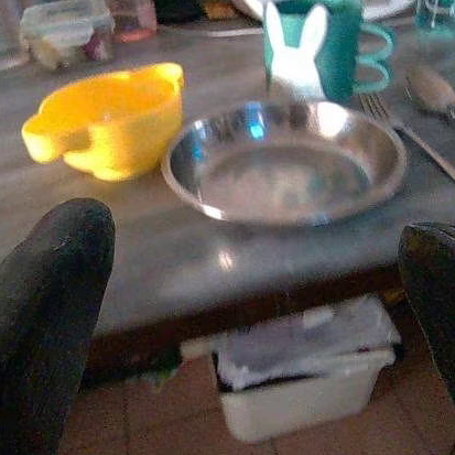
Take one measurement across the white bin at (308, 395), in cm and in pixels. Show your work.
Actual size: about 28.5 cm
Opposite edges: (226, 419), (377, 376)
Size in pixels = sqrt((377 - 226)^2 + (419 - 376)^2) = 157 px
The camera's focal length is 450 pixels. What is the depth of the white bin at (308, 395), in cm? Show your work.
Distance = focal length * actual size / size in pixels = 450 * 28.5 / 157 = 81.7 cm
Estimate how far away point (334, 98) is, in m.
0.365
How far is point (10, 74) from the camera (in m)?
0.565
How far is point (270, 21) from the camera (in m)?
0.359
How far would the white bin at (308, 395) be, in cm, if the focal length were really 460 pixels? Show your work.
Distance = focal length * actual size / size in pixels = 460 * 28.5 / 157 = 83.5 cm
